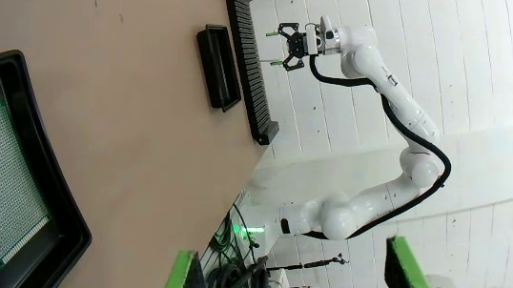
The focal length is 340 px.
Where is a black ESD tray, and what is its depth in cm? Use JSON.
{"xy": [213, 39], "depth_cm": 71.0}
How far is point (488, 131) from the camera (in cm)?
200.3
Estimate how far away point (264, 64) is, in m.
2.090
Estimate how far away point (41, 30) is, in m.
0.260
